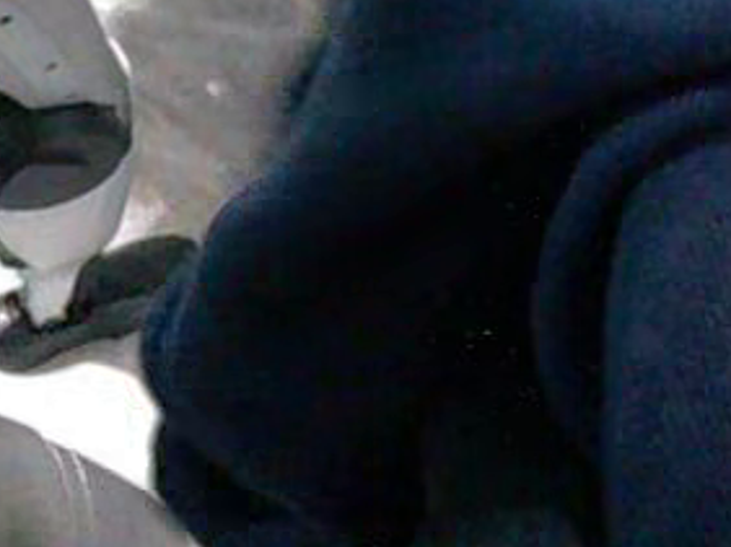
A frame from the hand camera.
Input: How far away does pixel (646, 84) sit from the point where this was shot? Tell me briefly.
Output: It's roughly 2.7 inches from the lens.
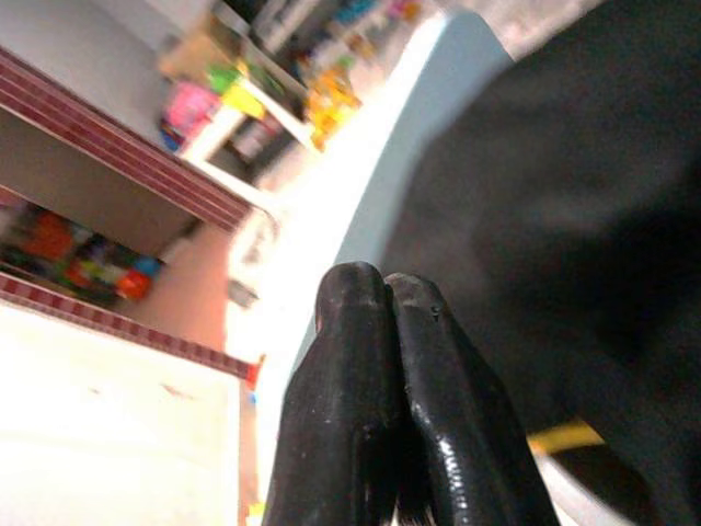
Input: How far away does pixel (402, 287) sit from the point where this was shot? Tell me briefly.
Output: It's roughly 3.3 inches from the lens.
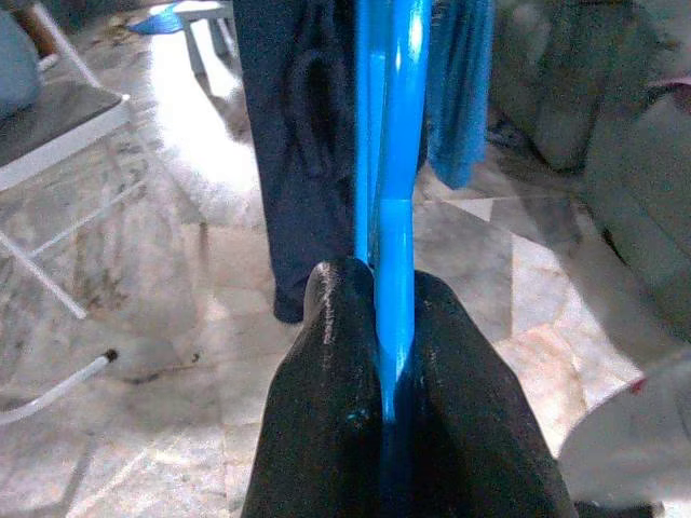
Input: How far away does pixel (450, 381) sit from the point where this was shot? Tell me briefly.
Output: It's roughly 2.4 inches from the lens.
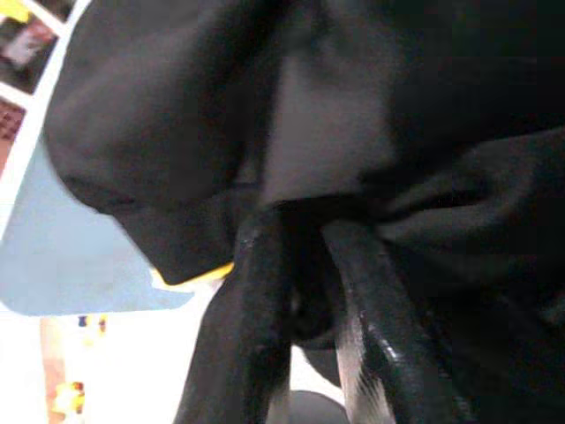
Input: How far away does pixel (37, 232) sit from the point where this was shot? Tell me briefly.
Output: It's roughly 9.7 inches from the lens.
